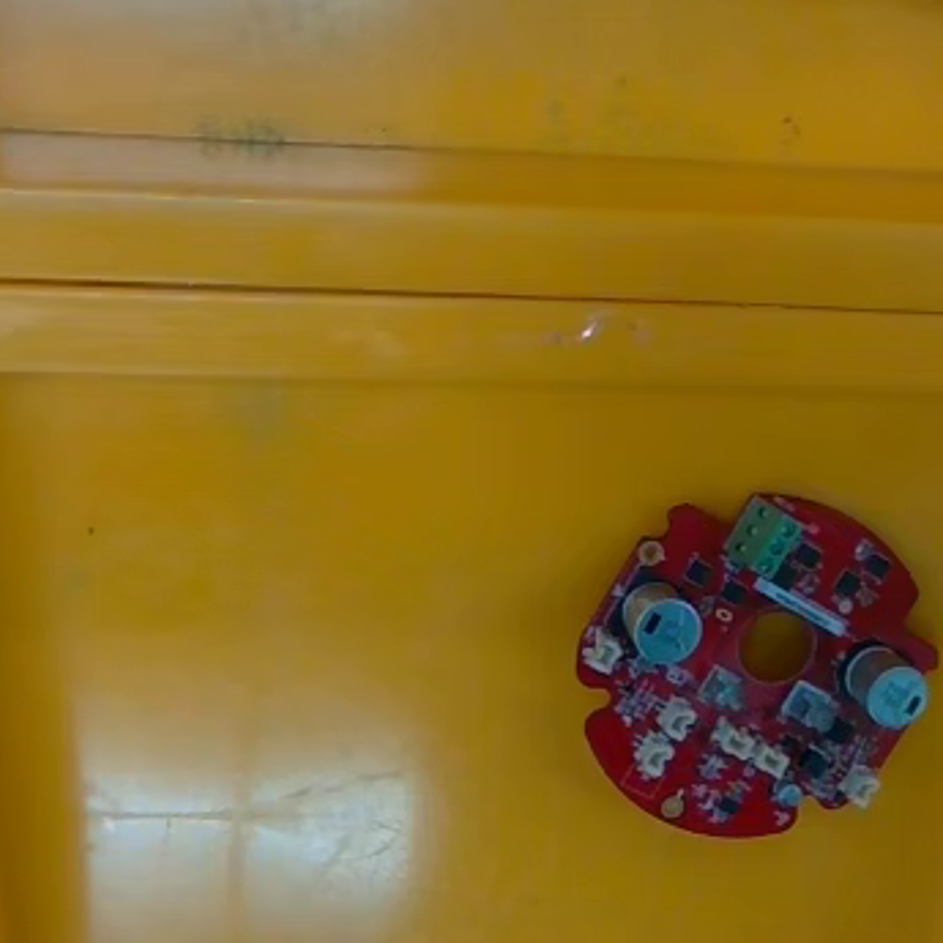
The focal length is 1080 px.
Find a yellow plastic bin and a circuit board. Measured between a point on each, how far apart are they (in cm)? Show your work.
Yellow plastic bin: at (621, 83), depth: about 23.2 cm
Circuit board: at (684, 714), depth: about 27.0 cm
Offset across the image: about 14.6 cm
Depth offset = 27.0 - 23.2 = 3.8 cm
Distance = sqrt(offset across the image^2 + depth offset^2) = sqrt(14.6^2 + 3.8^2) = 15.1 cm
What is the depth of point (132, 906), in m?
0.297
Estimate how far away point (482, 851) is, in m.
0.298
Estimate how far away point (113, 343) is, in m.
0.180
